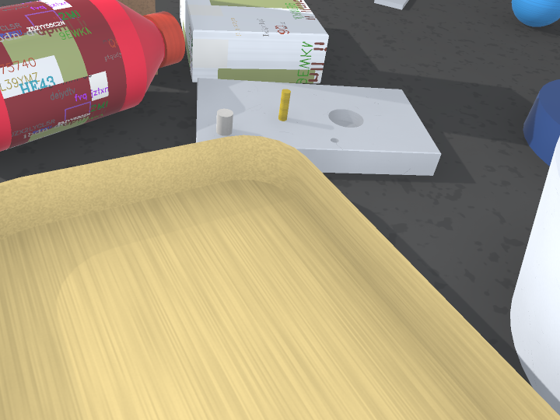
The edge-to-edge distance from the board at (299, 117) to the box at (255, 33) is 2.2 centimetres.
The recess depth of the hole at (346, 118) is 0.7 centimetres.
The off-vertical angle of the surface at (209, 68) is 0°.
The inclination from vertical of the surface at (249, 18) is 90°.
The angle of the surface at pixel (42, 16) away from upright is 73°.
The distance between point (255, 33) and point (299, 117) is 7.4 centimetres.
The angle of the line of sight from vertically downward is 50°.
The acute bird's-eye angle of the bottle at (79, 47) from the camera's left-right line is 47°.
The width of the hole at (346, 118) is 2.0 centimetres.
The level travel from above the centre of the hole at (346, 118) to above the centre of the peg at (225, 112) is 7.2 centimetres.
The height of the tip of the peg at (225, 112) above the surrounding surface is 1.1 centimetres.
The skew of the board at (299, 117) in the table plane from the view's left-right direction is 6°.
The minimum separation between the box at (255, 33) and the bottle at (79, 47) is 1.4 centimetres.
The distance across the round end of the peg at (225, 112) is 0.8 centimetres.
